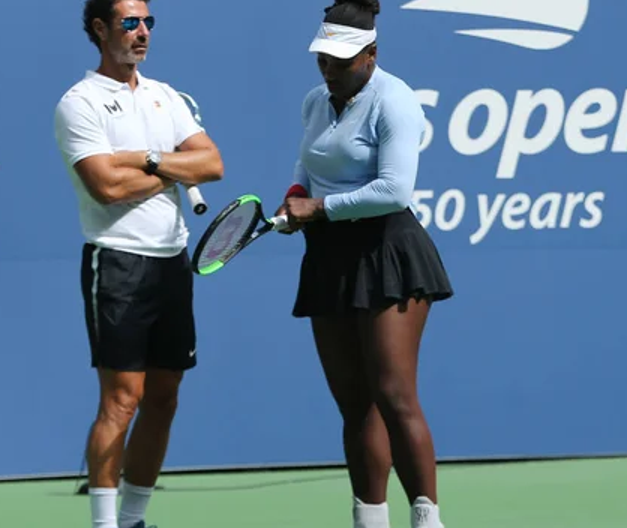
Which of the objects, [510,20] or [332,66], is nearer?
[332,66]

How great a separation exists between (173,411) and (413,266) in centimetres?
141

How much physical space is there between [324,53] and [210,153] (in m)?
1.04

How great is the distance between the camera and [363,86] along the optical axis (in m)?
11.5

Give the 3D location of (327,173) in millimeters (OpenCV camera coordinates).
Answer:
(43, -271, 11516)

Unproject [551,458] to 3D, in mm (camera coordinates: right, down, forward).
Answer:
(1073, 877, 17431)

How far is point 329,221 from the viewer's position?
456 inches

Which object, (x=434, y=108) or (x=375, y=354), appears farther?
(x=434, y=108)

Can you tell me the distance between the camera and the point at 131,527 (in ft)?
40.1

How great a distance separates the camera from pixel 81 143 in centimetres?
1178

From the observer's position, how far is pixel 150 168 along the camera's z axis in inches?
467

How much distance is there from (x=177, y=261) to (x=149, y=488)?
0.75m

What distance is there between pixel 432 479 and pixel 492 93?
6.04 metres

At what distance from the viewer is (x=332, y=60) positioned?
37.1 feet

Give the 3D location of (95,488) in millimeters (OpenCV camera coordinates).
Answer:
(-665, 683, 11761)

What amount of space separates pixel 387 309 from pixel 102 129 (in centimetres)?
119

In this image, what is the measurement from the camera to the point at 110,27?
12.0 metres

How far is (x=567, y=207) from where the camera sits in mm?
17275

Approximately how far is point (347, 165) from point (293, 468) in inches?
229

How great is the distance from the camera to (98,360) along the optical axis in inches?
468
